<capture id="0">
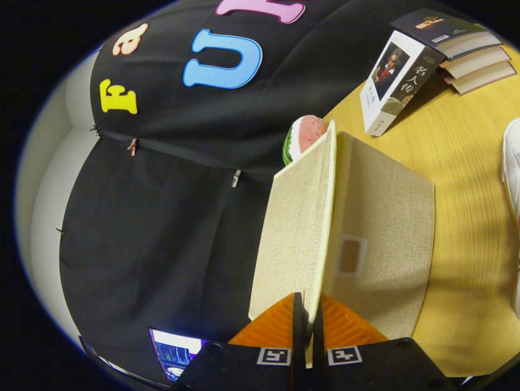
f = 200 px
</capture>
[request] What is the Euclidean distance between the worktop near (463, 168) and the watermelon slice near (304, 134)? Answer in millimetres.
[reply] Taking depth into account, the worktop near (463, 168) and the watermelon slice near (304, 134) are 419 millimeters apart.
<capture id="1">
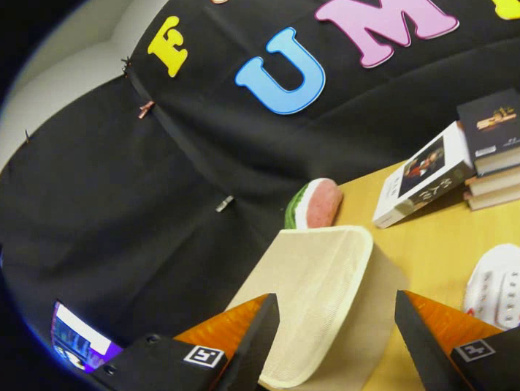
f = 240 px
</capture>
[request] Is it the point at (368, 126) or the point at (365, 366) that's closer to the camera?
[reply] Between the point at (368, 126) and the point at (365, 366), the one that comes first in depth is the point at (365, 366).
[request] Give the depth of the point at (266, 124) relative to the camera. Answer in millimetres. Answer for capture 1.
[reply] The range from the camera to the point at (266, 124) is 911 millimeters.
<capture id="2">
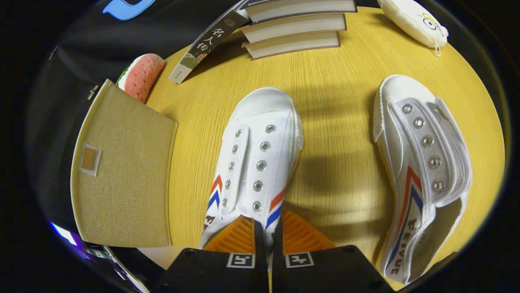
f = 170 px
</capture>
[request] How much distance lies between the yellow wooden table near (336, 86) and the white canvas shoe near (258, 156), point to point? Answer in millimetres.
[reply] The direct distance between the yellow wooden table near (336, 86) and the white canvas shoe near (258, 156) works out to 153 millimeters.
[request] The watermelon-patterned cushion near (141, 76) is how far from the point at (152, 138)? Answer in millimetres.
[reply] A string stretched from the point at (152, 138) to the watermelon-patterned cushion near (141, 76) would measure 368 millimeters.
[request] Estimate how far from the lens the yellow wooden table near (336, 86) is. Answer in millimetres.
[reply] The distance from the camera to the yellow wooden table near (336, 86) comes out to 191 millimeters.
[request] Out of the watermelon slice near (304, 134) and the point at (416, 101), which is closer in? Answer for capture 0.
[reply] Between the watermelon slice near (304, 134) and the point at (416, 101), the lens is nearest to the point at (416, 101).
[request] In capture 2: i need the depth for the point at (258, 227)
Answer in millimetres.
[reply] From where the picture was taken, the point at (258, 227) is about 110 millimeters away.
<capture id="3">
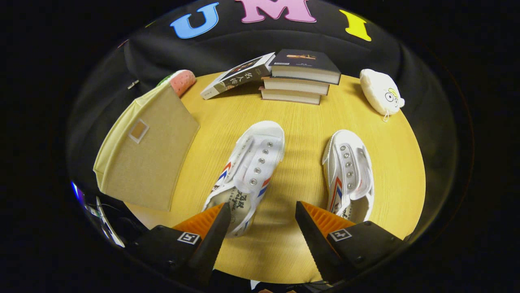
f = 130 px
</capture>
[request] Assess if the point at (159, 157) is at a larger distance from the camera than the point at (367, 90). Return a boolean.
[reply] False
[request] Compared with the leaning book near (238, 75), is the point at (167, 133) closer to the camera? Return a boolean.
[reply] True
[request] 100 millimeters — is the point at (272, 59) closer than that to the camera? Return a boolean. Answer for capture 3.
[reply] False
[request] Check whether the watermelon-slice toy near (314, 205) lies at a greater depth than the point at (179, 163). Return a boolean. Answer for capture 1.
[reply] False
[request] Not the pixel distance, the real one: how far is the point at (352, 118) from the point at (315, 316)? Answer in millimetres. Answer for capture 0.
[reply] In the real scene, the point at (352, 118) and the point at (315, 316) are separated by 580 millimeters, point to point.
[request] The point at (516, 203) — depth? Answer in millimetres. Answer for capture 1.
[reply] From the lens, the point at (516, 203) is about 231 millimeters away.
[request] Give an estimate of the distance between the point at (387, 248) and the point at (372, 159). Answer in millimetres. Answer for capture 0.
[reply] The real-world distance between the point at (387, 248) and the point at (372, 159) is approximately 105 millimeters.
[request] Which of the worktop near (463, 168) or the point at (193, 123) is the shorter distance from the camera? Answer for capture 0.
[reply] Between the worktop near (463, 168) and the point at (193, 123), the one more in the foreground is the worktop near (463, 168).
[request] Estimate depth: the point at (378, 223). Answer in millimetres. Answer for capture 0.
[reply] Seen from the camera, the point at (378, 223) lies at a depth of 163 millimeters.
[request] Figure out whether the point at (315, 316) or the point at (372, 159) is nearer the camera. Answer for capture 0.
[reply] Checking the point at (372, 159) against the point at (315, 316), the one with less depth is the point at (315, 316).
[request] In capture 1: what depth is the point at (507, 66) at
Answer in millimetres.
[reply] From where the picture was taken, the point at (507, 66) is about 297 millimeters away.
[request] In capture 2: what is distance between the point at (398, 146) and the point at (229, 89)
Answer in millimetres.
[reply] Going straight from the point at (398, 146) to the point at (229, 89) covers 266 millimeters.
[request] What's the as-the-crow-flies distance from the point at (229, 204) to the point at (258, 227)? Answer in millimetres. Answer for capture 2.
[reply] A straight line from the point at (229, 204) to the point at (258, 227) would be 33 millimeters long.
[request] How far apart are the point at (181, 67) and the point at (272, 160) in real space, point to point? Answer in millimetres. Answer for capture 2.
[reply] Between the point at (181, 67) and the point at (272, 160), the distance is 331 millimeters.
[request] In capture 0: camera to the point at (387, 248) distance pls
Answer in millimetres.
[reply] Along the camera's viewing axis, the point at (387, 248) is 160 millimeters out.
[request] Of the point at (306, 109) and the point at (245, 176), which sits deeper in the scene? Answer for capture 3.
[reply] Depth comparison of the point at (306, 109) and the point at (245, 176): the farther is the point at (306, 109).
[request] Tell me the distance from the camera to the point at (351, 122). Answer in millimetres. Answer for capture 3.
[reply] The distance from the camera to the point at (351, 122) is 272 millimeters.
